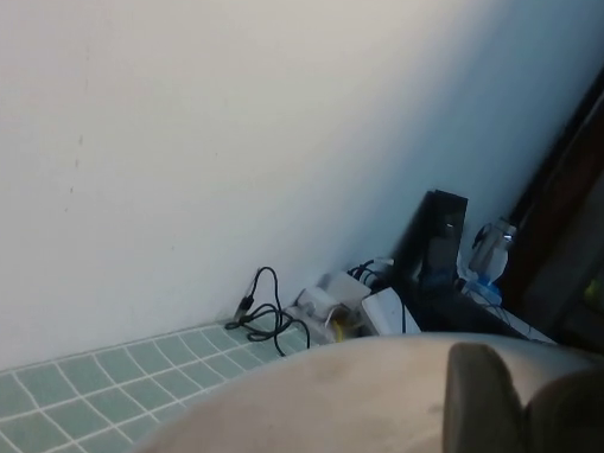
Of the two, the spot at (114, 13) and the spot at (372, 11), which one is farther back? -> the spot at (372, 11)
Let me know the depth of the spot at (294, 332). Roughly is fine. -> approximately 48 inches
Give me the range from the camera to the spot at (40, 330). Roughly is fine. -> approximately 26 inches
